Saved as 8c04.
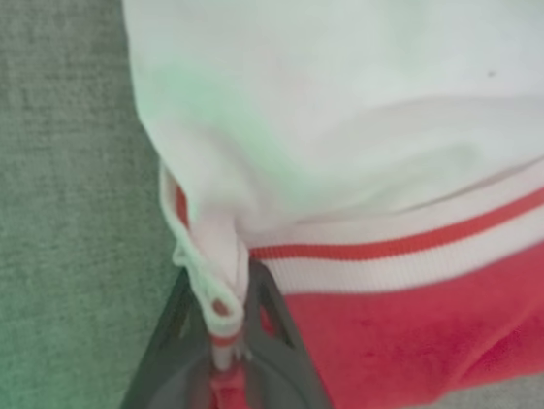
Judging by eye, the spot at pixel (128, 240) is 7.6 centimetres from the camera.
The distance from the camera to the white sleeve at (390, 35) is 9.0 centimetres.
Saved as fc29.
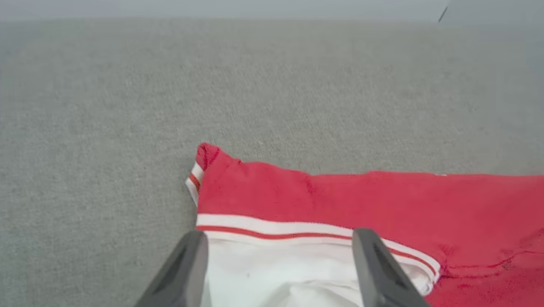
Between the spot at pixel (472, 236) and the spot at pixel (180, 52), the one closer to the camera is the spot at pixel (472, 236).
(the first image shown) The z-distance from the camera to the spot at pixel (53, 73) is 6.6 centimetres.
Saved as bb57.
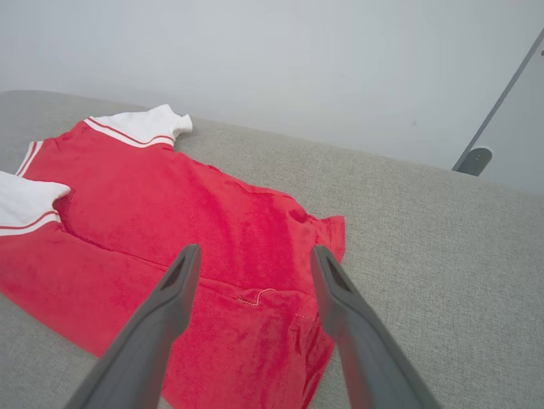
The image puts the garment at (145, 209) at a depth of 29.6 centimetres.
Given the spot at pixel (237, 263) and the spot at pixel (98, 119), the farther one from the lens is the spot at pixel (98, 119).
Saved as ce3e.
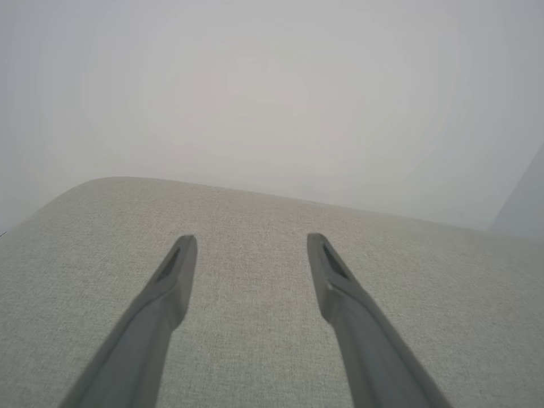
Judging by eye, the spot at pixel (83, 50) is 54.6 centimetres from the camera.
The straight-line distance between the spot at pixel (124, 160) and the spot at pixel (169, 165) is 11.4 centimetres.
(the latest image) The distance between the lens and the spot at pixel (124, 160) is 66.8 centimetres.
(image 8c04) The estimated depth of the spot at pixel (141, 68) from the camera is 7.4 centimetres.
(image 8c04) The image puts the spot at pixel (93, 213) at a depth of 7.3 centimetres.
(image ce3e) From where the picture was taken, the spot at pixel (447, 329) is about 28.1 centimetres away.
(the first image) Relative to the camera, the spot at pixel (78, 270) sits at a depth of 7.4 centimetres.
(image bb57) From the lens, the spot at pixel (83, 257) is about 25.1 centimetres away.
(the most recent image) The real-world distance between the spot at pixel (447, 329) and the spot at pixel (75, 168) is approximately 81.2 centimetres.
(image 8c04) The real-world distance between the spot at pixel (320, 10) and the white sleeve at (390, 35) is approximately 1.5 centimetres.
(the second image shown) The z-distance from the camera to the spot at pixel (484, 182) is 31.8 centimetres.
